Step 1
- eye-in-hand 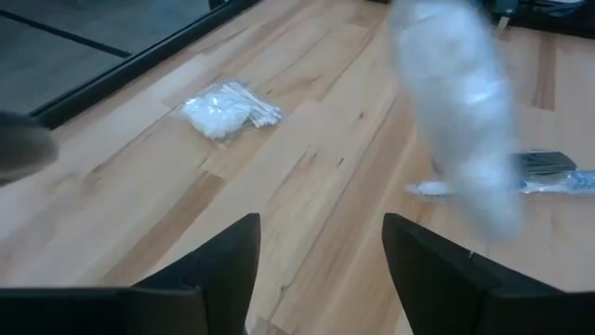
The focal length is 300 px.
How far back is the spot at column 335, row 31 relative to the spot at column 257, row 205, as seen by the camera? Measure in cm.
22.1
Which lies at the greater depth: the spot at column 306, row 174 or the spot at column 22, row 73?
spot at column 22, row 73
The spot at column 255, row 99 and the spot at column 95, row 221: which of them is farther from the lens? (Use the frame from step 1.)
spot at column 255, row 99
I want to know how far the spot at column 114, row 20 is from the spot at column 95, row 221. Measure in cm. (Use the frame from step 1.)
311.2
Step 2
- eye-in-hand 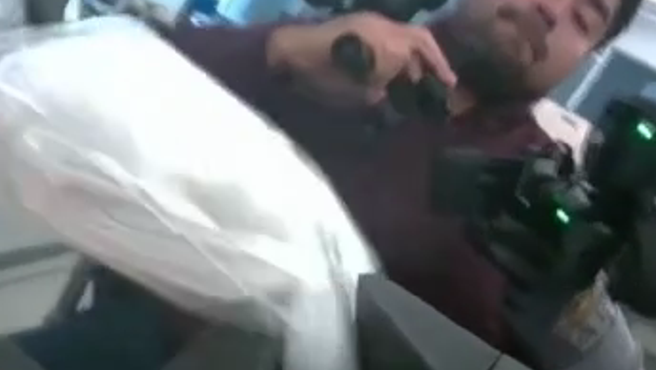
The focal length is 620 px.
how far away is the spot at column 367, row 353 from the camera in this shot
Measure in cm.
9.2
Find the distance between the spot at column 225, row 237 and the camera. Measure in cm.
9.0
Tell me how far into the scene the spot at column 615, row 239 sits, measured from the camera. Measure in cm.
40.4
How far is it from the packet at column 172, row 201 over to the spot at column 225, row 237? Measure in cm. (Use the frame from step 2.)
1.0
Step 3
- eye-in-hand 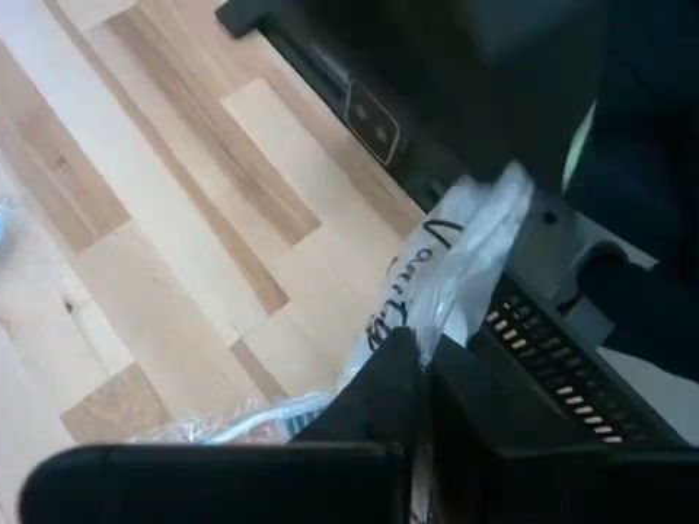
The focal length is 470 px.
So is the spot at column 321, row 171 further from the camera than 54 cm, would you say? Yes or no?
No
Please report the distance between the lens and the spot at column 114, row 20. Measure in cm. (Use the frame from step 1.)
263.9
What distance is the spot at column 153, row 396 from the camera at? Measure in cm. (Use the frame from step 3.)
26.1
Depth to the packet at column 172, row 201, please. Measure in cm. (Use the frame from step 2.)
9.0
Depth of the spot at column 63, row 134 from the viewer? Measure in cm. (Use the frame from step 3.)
30.9
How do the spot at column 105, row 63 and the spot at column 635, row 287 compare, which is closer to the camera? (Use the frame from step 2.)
spot at column 105, row 63
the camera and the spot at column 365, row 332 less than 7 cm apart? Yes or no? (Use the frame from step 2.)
No
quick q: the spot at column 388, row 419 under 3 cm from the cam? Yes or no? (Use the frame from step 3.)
No
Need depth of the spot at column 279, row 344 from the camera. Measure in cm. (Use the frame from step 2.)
8.1
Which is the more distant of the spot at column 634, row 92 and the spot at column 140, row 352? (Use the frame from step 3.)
spot at column 634, row 92
